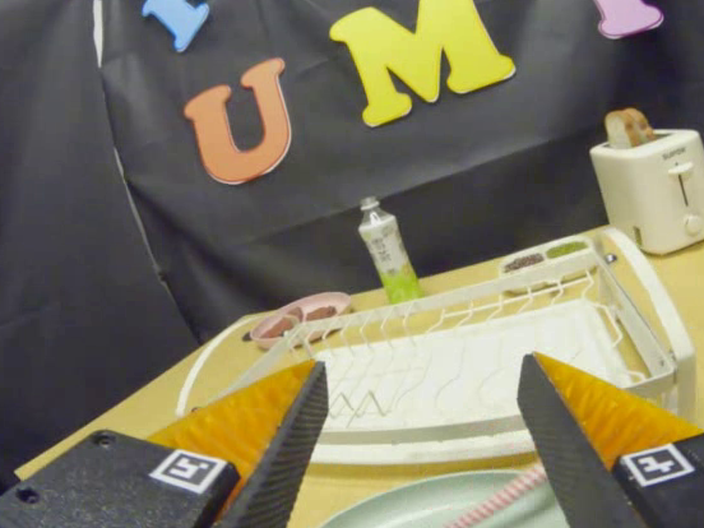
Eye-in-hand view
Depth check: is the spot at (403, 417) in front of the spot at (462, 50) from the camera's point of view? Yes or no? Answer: yes
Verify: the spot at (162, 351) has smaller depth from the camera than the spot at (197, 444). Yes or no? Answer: no
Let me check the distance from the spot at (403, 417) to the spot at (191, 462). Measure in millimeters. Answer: ~305 millimeters
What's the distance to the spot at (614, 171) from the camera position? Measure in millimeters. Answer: ~500 millimeters
